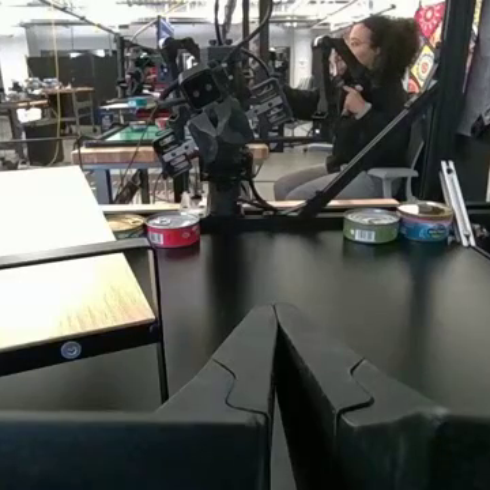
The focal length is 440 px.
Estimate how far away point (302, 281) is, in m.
0.568
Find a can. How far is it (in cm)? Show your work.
Position in the image: (368, 223)
Edge pixels: (345, 225), (398, 225)
Size in pixels = 398 - 345 = 53 px
Actual size ≈ 8.2 cm
Depth = focal length × actual size / size in pixels = 440 × 8.2 / 53 = 68.1 cm
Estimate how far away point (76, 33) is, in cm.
356.9
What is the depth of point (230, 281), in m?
0.572
